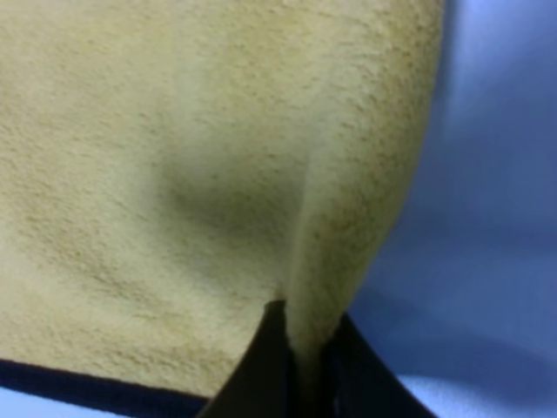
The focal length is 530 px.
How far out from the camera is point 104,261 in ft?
0.483

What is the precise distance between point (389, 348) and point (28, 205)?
106mm

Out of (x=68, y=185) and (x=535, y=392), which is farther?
(x=68, y=185)

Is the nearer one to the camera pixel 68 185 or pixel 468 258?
pixel 468 258

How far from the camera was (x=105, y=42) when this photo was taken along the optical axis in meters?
0.131

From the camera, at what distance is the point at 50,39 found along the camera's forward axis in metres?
0.136

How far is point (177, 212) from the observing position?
0.442ft

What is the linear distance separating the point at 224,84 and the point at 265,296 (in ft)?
0.170

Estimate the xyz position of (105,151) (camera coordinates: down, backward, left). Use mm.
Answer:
(-14, -140, 45)

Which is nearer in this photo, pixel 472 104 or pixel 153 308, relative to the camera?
pixel 472 104

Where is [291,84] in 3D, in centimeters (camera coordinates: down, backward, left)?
(-2.6, -11.6, -0.3)

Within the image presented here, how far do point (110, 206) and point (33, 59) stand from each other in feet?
0.141

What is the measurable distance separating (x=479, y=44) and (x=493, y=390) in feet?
0.240

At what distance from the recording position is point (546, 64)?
10.1cm

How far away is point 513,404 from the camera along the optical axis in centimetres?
11.5

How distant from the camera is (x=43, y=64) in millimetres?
139

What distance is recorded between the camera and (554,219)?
0.105 m

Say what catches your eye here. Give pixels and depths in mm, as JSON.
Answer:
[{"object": "towel", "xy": [174, 174], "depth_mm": 132}]
